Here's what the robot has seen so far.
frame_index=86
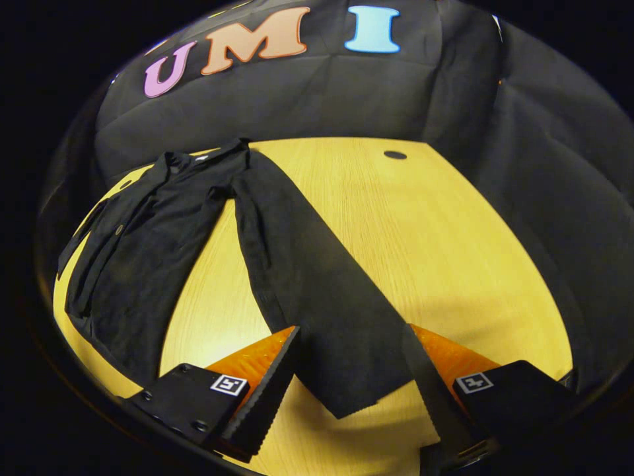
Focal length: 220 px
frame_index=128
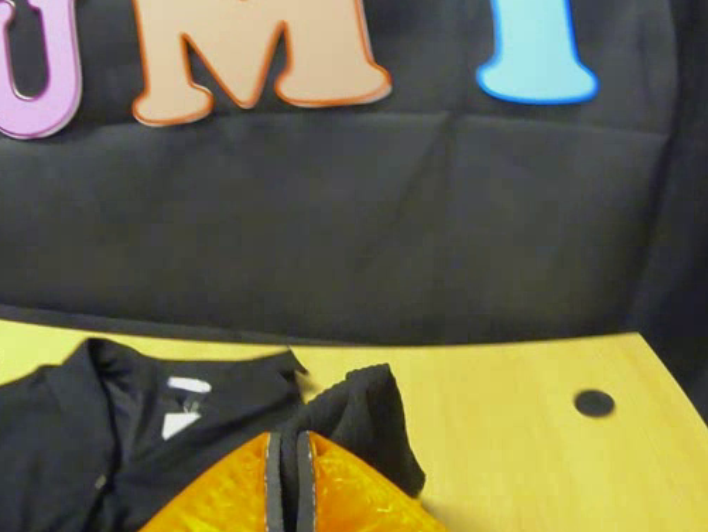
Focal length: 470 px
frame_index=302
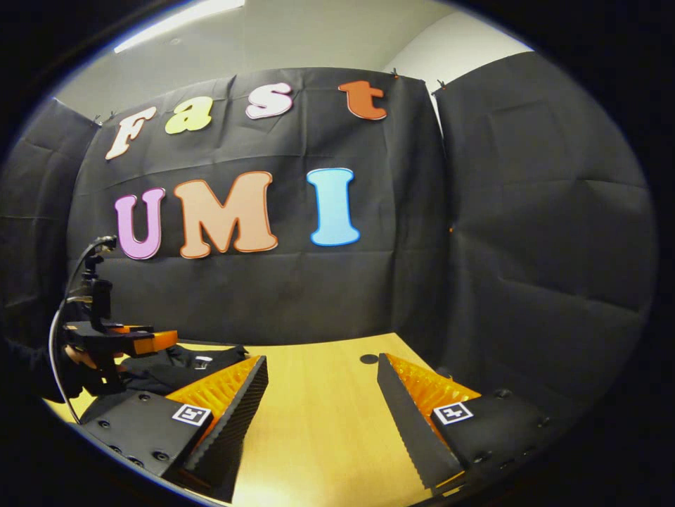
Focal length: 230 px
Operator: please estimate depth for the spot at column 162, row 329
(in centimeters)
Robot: about 66.4 centimetres
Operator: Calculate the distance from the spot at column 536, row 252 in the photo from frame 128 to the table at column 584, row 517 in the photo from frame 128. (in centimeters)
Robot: about 41.9 centimetres
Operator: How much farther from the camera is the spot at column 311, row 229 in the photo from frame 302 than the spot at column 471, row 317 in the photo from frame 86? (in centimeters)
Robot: 63.4 centimetres
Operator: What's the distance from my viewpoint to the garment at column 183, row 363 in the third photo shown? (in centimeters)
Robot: about 49.6 centimetres
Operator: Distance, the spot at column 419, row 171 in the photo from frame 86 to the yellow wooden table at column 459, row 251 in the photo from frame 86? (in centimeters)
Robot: about 24.0 centimetres
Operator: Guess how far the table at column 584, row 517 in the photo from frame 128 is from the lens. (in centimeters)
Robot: about 32.6 centimetres
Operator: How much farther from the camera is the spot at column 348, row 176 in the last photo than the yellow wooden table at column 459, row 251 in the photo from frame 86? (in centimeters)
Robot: 59.4 centimetres
